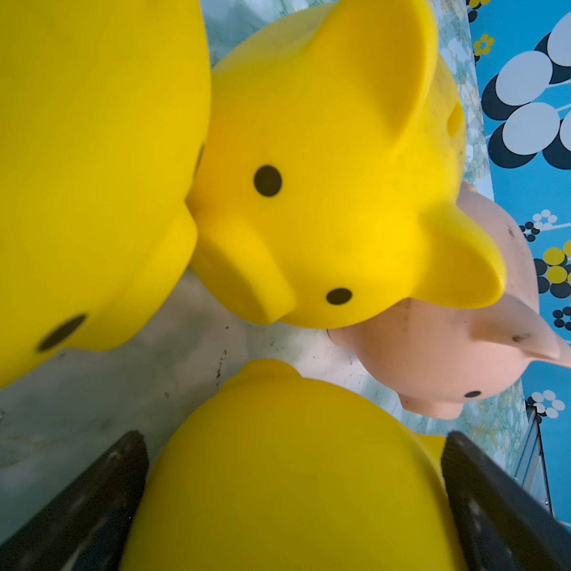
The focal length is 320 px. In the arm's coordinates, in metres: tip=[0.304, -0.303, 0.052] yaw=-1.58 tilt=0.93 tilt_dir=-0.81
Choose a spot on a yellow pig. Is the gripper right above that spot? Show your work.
Yellow pig: at (336, 231)
Going straight down, the gripper lands at: (286, 450)
Offset right in the picture ≈ -0.003 m
Offset up in the picture ≈ 0.058 m
Picture right, in the arm's axes = (cos(yaw), sin(yaw)) = (cos(-1.58), sin(-1.58)) = (-0.009, -1.000)
Picture up, in the arm's axes = (-sin(yaw), cos(yaw)) = (1.000, -0.009)
Move = offset right × picture right + offset up × picture up = -0.003 × (-0.009, -1.000) + 0.058 × (1.000, -0.009) = (0.058, 0.002) m
Target = tip + move = (0.304, -0.303) + (0.058, 0.002) = (0.362, -0.301) m
Length of the move = √(0.058² + 0.002²) = 0.058 m
Lined up (within 0.02 m)? 0.058 ≥ 0.02, so no
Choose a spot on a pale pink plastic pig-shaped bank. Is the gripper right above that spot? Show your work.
Pale pink plastic pig-shaped bank: at (447, 355)
Going straight down, the gripper lands at: (286, 450)
Offset right in the picture ≈ 0.080 m
Offset up in the picture ≈ 0.020 m
Picture right, in the arm's axes = (cos(yaw), sin(yaw)) = (cos(-1.58), sin(-1.58)) = (-0.009, -1.000)
Picture up, in the arm's axes = (-sin(yaw), cos(yaw)) = (1.000, -0.009)
Move = offset right × picture right + offset up × picture up = 0.080 × (-0.009, -1.000) + 0.020 × (1.000, -0.009) = (0.019, -0.080) m
Target = tip + move = (0.304, -0.303) + (0.019, -0.080) = (0.323, -0.383) m
Length of the move = √(0.019² + (-0.080)²) = 0.082 m
Lined up (within 0.02 m)? 0.082 ≥ 0.02, so no
